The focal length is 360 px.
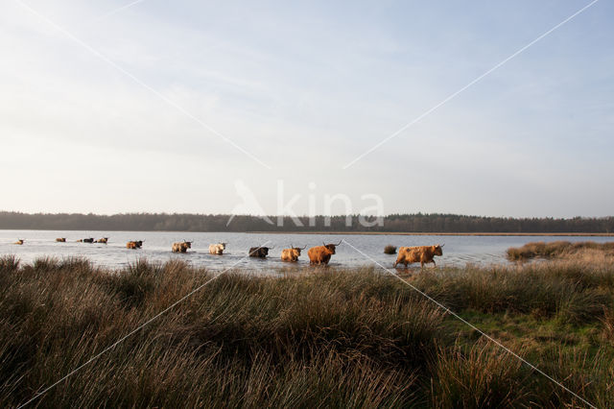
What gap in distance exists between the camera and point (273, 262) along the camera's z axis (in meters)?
22.3

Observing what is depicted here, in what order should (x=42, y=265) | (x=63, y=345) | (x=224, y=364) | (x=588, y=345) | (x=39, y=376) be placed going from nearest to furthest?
(x=39, y=376) → (x=63, y=345) → (x=224, y=364) → (x=588, y=345) → (x=42, y=265)

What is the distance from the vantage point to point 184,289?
643 centimetres

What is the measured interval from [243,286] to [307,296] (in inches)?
106

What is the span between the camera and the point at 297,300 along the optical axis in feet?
20.1

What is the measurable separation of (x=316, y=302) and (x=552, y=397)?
10.0ft

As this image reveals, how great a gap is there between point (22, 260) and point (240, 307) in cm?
1623

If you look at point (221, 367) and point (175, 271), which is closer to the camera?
point (221, 367)

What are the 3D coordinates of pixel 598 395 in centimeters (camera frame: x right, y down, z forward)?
(274, 179, 340)

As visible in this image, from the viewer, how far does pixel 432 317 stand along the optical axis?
223 inches

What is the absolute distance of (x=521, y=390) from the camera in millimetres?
3729

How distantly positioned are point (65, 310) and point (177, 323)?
1.47 m

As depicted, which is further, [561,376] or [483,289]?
[483,289]

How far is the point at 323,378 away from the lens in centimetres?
363

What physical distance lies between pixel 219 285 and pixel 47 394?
5.26 m

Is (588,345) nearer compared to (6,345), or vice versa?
(6,345)

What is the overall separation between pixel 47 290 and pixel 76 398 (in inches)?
169

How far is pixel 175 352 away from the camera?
12.1 feet

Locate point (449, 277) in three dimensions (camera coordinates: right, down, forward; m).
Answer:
(4.34, 2.24, 11.01)

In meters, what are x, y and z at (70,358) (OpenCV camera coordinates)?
(-2.26, 1.47, 3.44)

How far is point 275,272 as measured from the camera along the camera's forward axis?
15336 mm

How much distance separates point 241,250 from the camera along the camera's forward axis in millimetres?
36031

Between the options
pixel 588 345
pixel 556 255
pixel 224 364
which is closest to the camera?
pixel 224 364
